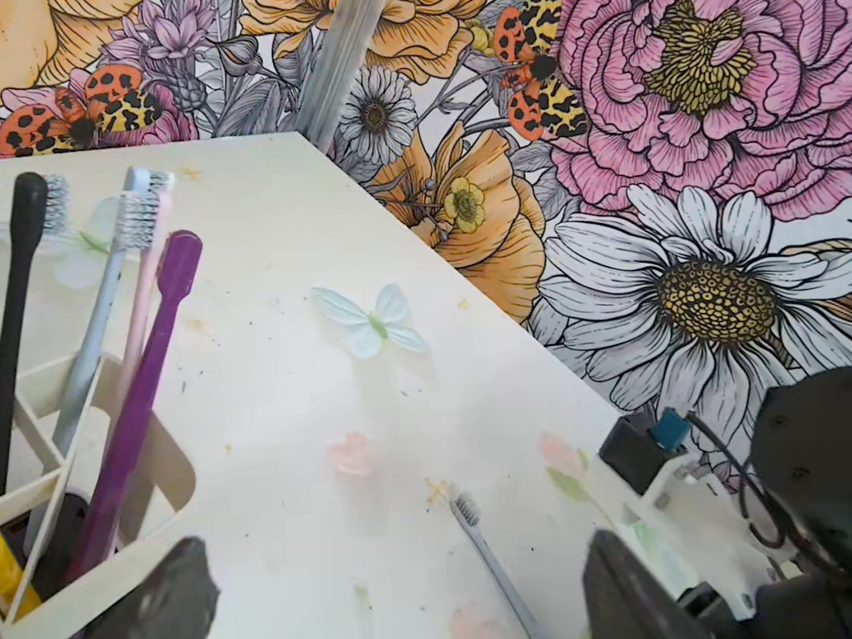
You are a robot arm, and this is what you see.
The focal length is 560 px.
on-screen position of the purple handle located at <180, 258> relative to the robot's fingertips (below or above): Above
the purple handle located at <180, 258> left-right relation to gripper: Left
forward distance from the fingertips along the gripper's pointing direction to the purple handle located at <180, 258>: 5.0 inches
